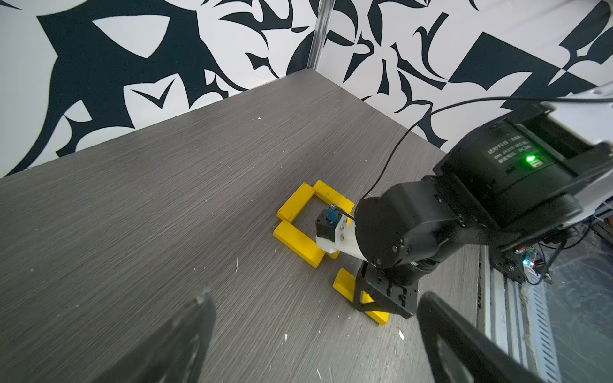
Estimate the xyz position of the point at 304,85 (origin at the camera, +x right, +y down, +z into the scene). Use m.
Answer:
(-0.023, -0.326, 0.748)

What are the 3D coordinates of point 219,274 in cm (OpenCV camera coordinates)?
(-13.2, 12.1, 30.7)

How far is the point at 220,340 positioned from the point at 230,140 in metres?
0.358

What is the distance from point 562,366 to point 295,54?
94.3 centimetres

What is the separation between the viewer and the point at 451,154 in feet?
0.621

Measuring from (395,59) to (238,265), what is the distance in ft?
2.492

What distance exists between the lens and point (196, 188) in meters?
0.384

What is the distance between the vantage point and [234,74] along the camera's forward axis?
22.75 inches

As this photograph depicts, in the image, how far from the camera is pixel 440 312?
0.081m

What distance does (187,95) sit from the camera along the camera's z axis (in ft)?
1.633

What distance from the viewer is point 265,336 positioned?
10.93 inches

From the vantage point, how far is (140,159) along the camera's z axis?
15.49 inches

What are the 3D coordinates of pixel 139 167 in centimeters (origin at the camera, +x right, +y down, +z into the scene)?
(-30.9, -3.0, 38.3)

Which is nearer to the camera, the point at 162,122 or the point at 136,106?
the point at 136,106

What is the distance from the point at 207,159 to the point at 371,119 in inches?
20.86

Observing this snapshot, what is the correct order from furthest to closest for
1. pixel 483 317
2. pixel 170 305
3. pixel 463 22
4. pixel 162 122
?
pixel 463 22, pixel 162 122, pixel 483 317, pixel 170 305

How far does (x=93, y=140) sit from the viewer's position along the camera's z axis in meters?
0.395

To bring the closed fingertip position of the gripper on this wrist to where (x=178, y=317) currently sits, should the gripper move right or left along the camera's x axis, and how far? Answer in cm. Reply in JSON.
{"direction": "left", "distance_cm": 4.6}

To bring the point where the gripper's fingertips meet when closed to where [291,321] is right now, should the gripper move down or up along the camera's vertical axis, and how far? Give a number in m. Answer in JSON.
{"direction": "down", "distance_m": 0.127}

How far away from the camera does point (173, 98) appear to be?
47.7cm

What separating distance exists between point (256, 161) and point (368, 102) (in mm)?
573

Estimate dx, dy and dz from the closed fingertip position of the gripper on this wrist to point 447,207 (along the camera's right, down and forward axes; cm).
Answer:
(10.8, -3.4, 7.6)

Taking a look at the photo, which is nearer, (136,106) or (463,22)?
(136,106)

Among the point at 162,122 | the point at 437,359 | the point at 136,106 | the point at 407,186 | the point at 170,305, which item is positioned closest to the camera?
the point at 437,359

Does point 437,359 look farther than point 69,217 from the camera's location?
No

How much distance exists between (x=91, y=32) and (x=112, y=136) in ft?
0.546

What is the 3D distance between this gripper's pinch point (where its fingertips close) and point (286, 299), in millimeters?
244
